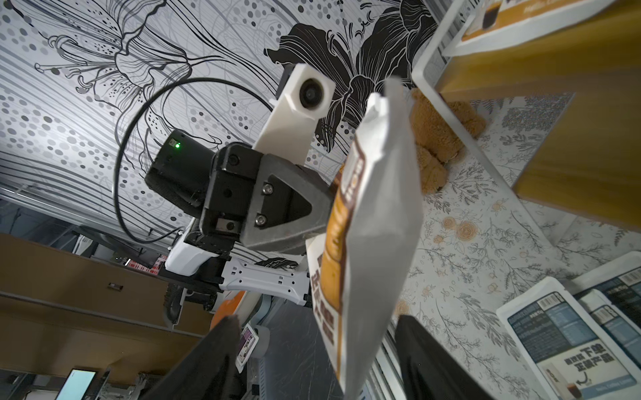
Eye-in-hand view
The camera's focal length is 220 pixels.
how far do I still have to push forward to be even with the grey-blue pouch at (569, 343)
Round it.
4 inches

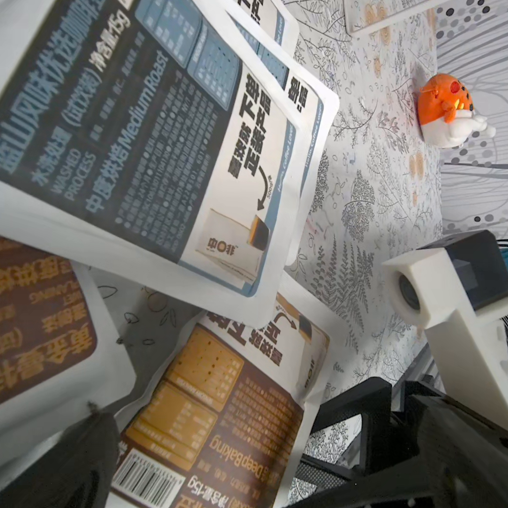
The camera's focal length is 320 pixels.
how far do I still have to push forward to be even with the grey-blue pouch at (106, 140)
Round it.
1 inch

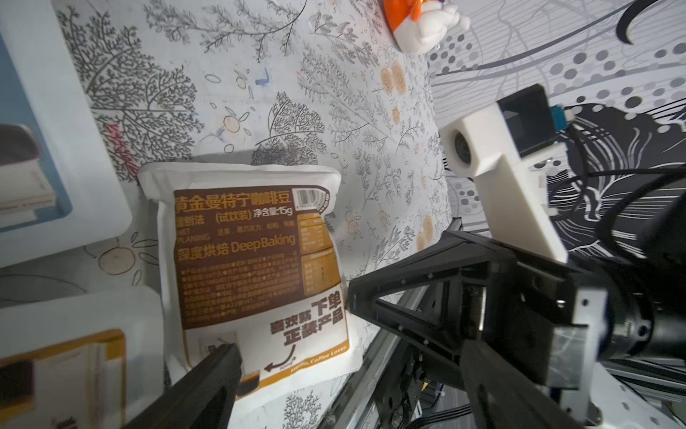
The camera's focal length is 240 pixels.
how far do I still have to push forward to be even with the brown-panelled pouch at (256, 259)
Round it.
1 inch

